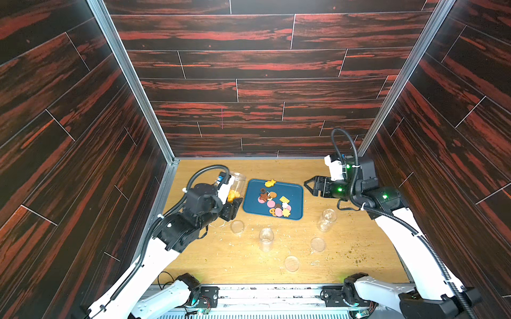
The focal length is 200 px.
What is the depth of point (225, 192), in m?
0.570
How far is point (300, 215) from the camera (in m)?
0.963
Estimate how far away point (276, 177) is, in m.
1.119
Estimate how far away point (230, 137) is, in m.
1.127
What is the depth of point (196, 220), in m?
0.482
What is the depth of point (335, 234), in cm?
91.5
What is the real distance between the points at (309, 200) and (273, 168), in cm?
28.6
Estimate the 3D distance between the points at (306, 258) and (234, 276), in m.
0.315
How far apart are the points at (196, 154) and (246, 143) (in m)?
0.336
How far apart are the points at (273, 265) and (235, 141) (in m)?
0.694
